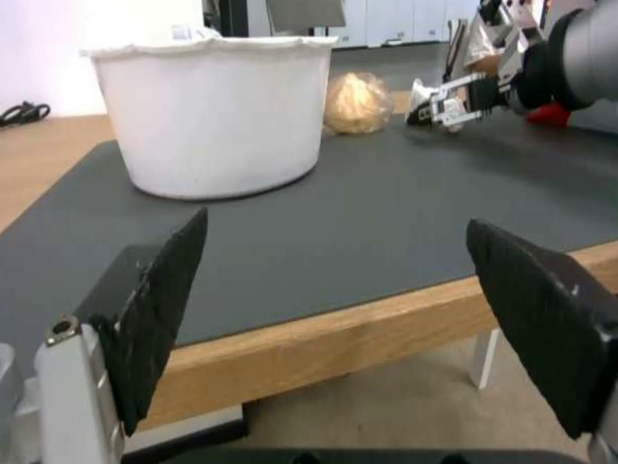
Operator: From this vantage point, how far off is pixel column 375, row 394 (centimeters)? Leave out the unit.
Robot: 116.6
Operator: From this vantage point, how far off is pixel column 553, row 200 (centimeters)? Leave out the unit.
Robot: 26.0
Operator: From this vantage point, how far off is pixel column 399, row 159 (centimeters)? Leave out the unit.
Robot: 35.6
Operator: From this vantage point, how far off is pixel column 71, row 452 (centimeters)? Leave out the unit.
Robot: 5.5
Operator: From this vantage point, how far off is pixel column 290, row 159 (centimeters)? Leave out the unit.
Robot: 28.8
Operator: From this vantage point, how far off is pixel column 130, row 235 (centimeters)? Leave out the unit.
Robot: 23.1
